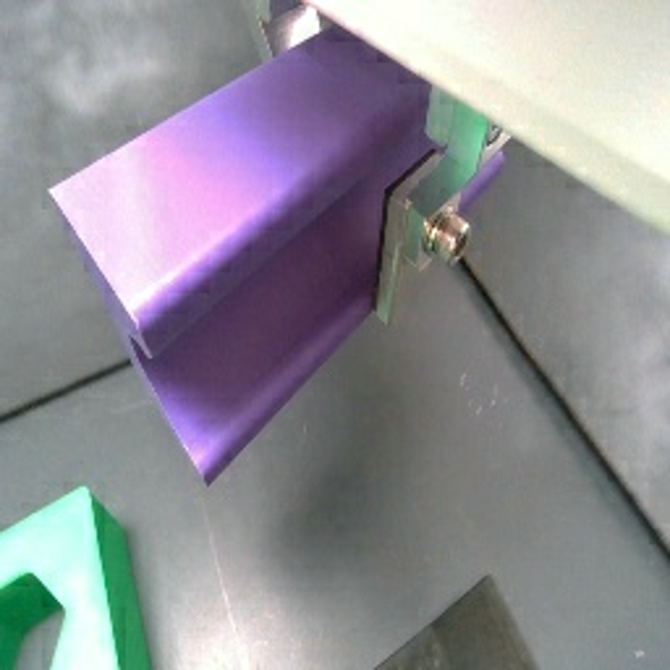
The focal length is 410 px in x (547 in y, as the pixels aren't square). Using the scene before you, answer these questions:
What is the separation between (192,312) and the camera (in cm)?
9.0

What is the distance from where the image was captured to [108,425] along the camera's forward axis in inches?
11.20

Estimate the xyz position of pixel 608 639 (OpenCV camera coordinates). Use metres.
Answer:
(0.160, 0.129, 0.231)

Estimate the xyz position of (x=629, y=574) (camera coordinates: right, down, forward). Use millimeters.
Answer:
(184, 108, 247)

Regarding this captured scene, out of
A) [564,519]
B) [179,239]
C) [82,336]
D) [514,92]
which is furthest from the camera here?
[82,336]

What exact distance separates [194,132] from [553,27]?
0.274 feet

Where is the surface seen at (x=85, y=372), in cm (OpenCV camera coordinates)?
(-17.4, 1.9, 29.2)

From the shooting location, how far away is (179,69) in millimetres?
287

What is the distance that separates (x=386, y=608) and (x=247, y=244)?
20.2 cm

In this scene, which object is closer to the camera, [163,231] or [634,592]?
[163,231]

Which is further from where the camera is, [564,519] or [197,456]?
[564,519]

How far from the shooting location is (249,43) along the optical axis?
0.985 ft

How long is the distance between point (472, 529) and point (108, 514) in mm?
219

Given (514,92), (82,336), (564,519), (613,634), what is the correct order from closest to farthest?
1. (514,92)
2. (613,634)
3. (564,519)
4. (82,336)

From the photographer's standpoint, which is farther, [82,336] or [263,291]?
[82,336]

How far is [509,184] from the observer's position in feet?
1.11

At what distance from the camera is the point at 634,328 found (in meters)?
0.27

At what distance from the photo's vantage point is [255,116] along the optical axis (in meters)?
0.11

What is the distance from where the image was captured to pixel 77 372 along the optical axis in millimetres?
290

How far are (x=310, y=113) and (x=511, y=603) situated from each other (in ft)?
0.77

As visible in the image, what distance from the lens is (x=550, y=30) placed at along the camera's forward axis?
63 mm

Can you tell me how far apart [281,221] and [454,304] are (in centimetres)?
27.0

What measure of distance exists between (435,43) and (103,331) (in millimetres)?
290
